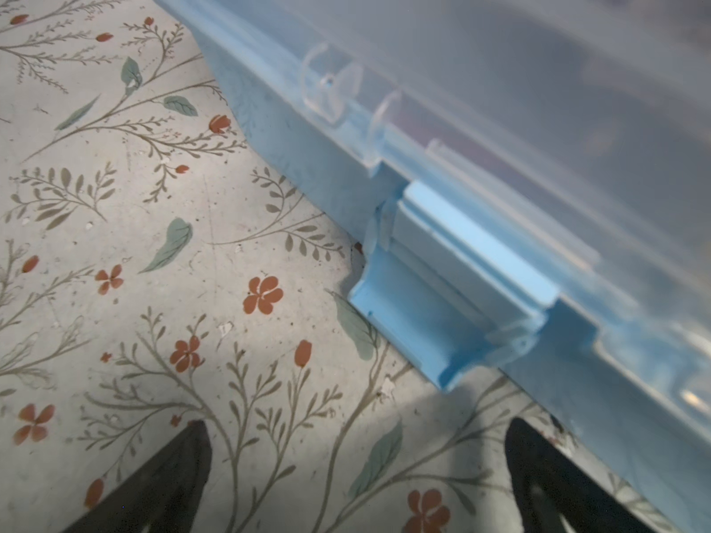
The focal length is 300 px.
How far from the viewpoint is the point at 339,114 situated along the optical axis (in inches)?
2.49

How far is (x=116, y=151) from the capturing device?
0.155m

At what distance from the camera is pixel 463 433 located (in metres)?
0.109

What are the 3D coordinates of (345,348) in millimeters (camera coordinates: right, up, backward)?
(-4, -31, -119)

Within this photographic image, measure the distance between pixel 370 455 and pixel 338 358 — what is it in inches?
1.32

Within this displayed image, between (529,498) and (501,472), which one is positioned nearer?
(529,498)

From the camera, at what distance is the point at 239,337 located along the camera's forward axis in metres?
0.122

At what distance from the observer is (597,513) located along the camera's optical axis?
2.39 inches

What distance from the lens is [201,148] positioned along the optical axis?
154 millimetres

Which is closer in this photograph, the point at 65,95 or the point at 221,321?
the point at 221,321

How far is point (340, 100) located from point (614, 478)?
0.143 metres

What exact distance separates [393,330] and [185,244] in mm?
100

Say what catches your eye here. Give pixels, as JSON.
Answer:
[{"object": "blue latch", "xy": [450, 305]}]

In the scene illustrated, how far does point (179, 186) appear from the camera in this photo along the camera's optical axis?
147 mm

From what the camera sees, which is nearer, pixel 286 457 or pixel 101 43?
pixel 286 457

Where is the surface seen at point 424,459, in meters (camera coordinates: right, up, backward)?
(0.025, -0.064, -0.106)

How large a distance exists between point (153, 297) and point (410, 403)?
0.114 meters

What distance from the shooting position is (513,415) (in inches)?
4.34
